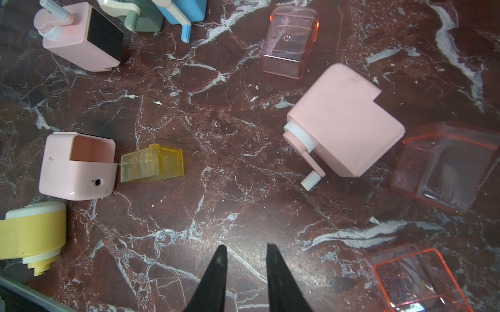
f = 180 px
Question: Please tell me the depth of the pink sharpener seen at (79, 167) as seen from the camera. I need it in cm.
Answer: Around 21.2 cm

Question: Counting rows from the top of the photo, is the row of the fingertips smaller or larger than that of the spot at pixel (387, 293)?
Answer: Smaller

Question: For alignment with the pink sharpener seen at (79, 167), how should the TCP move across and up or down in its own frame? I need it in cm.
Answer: Left: 20.3 cm, down: 2.1 cm

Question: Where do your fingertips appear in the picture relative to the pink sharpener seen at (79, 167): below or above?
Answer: Below

